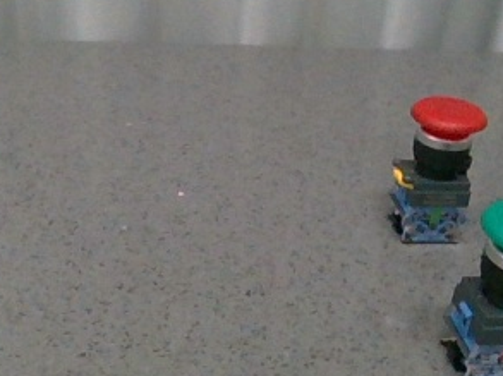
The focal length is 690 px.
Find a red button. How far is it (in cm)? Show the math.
Position in the image: (450, 119)
Edges: (414, 118), (486, 118)
Apparent size = 486 - 414 = 72 px
True size ≈ 3.6 cm
Distance = focal length * true size / apparent size = 690 * 3.6 / 72 = 34.5 cm
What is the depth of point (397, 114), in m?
0.545
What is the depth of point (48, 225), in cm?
39.9
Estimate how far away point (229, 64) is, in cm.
64.6
